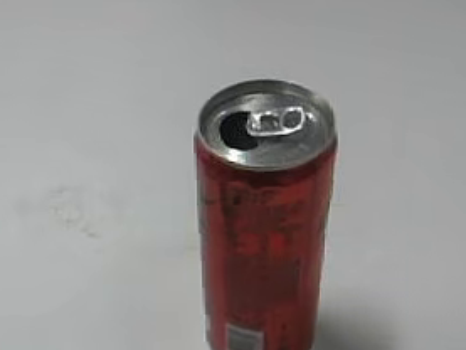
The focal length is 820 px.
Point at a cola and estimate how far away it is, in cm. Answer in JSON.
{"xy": [266, 229], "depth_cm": 32.8}
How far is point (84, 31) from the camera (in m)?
0.637
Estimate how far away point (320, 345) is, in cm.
42.1
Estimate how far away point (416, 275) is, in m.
0.446
